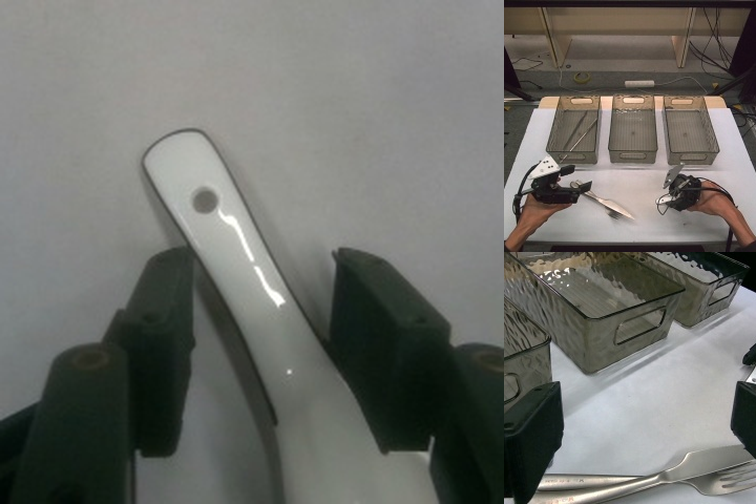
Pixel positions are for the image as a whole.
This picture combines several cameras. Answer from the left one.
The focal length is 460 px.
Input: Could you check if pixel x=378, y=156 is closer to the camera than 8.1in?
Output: Yes
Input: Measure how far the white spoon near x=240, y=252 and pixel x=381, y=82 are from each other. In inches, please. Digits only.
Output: 2
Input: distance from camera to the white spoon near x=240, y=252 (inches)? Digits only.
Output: 4
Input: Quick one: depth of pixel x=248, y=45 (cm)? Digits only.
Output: 12
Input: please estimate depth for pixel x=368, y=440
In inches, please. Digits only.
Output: 3
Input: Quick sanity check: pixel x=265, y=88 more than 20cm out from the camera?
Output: No
